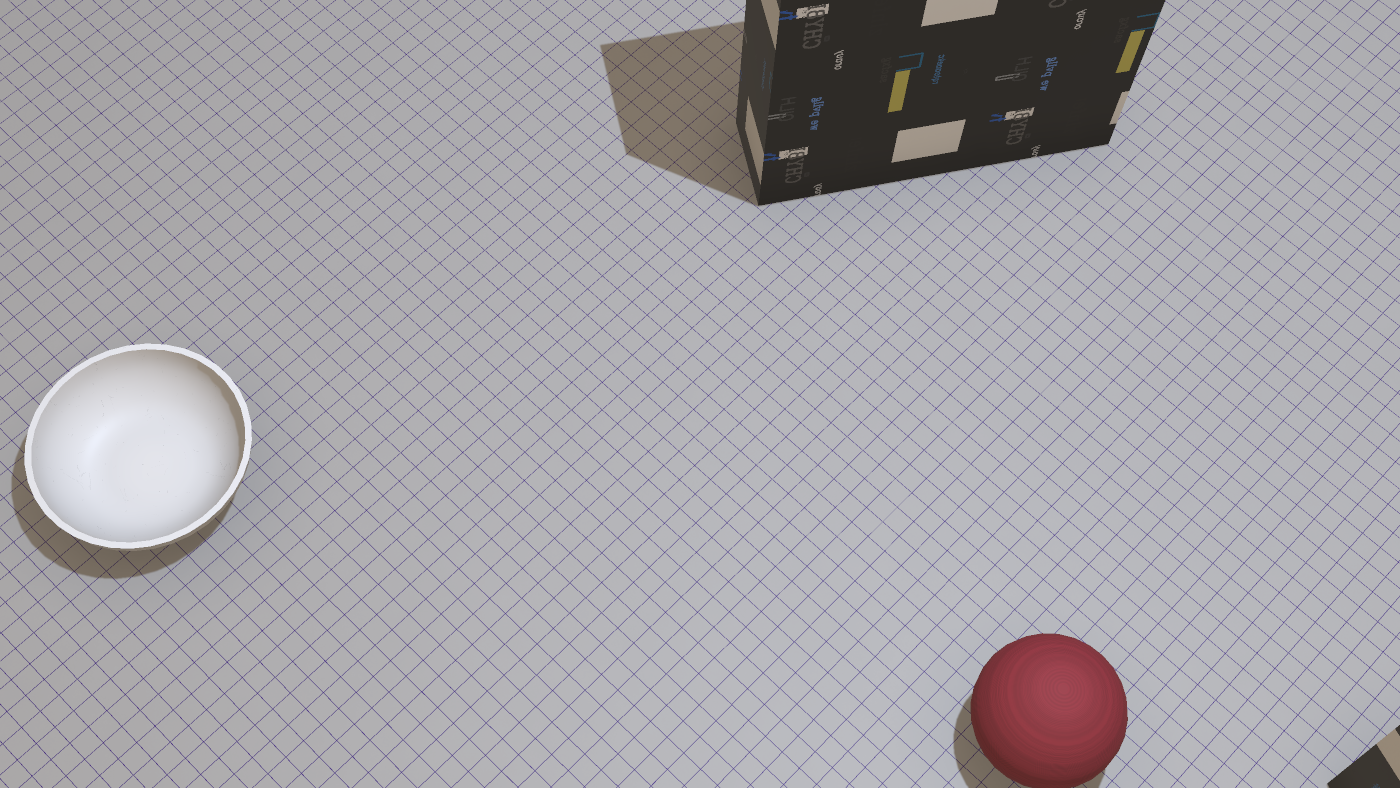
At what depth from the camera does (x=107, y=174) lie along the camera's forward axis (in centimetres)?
101.8

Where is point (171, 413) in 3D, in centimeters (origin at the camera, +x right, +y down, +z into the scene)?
(-25.3, 0.9, 95.7)

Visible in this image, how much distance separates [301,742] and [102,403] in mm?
193

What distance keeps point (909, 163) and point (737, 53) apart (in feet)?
0.38

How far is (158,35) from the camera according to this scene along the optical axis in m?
1.05

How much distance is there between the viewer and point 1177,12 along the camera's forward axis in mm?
1081

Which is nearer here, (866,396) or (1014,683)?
(1014,683)

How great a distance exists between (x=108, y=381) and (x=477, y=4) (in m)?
0.29

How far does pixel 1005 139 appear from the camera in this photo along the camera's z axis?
3.330 feet

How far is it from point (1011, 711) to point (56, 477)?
44.9cm

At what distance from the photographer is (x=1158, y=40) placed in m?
1.07

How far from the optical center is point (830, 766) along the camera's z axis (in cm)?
89.8

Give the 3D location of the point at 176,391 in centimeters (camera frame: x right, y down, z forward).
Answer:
(-25.0, -0.1, 95.5)

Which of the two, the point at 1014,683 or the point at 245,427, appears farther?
the point at 245,427

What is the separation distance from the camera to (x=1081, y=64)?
96.6 centimetres

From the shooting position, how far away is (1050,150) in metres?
1.03

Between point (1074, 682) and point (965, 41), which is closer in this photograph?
point (1074, 682)
